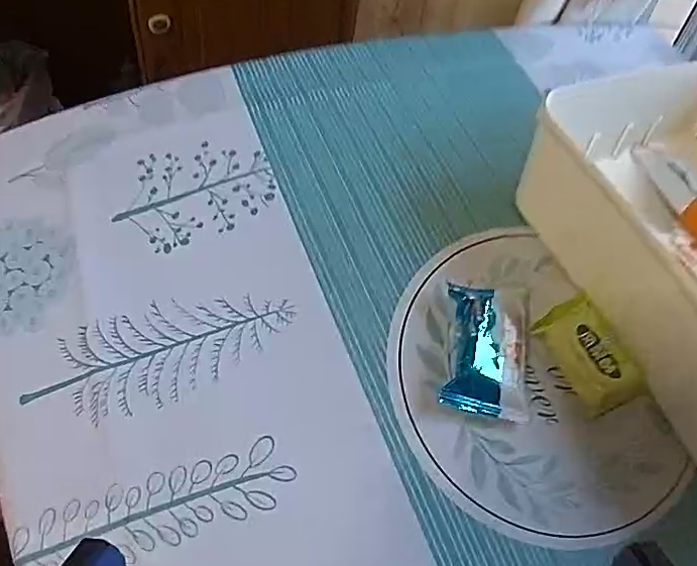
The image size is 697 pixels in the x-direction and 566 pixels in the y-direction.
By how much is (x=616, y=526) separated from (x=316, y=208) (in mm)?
265

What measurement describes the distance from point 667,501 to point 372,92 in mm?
352

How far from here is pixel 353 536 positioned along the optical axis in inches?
11.45

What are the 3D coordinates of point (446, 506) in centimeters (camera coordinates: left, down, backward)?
(-5.1, 11.5, -30.3)

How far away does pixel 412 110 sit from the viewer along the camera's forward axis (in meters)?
0.455

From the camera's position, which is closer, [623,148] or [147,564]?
[147,564]

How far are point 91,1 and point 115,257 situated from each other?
3.259 feet

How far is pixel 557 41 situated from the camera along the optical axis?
53.4 centimetres

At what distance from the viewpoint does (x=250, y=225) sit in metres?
0.385

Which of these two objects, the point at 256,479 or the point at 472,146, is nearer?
the point at 256,479

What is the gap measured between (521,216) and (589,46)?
0.826ft

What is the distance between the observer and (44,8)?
1.099m

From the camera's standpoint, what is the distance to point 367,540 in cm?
29.1

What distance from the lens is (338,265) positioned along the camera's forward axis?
0.374 m

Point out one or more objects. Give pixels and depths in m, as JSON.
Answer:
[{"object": "blue-foil snack", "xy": [472, 349], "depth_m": 0.328}, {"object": "round leaf-print plate", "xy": [528, 490], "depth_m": 0.311}, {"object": "yellow-green packet", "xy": [593, 354], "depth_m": 0.342}, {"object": "cream plastic bin", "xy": [608, 258], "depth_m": 0.337}]

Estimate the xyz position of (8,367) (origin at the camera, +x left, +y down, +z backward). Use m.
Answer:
(0.197, 0.043, -0.320)

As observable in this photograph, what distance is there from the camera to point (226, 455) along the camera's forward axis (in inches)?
12.08

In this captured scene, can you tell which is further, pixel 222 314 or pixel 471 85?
pixel 471 85
